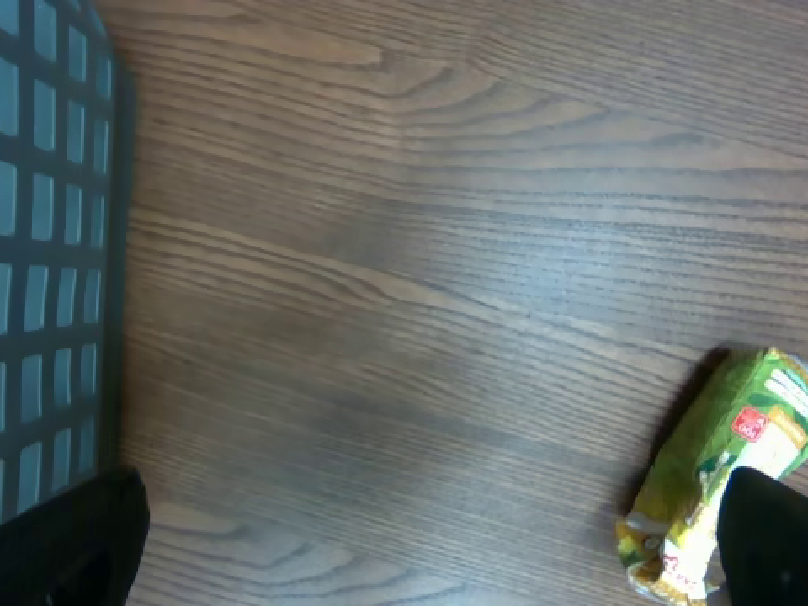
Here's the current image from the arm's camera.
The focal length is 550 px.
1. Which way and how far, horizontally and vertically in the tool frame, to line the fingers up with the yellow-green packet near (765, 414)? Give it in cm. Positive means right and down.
16.4, 9.0
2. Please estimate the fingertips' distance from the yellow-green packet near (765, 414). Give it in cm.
23.4
